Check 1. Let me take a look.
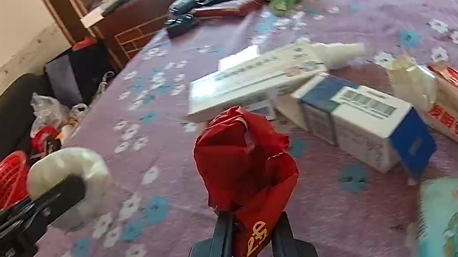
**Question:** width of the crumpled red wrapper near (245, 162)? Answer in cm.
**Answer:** 4.2

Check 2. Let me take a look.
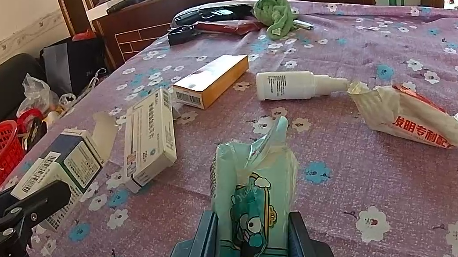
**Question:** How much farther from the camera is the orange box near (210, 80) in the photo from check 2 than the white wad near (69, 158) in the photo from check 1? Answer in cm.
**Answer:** 13.7

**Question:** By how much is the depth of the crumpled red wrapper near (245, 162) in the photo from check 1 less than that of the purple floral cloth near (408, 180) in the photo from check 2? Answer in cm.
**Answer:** 5.7

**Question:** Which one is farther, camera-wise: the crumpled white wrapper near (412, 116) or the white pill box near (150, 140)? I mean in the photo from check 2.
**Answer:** white pill box

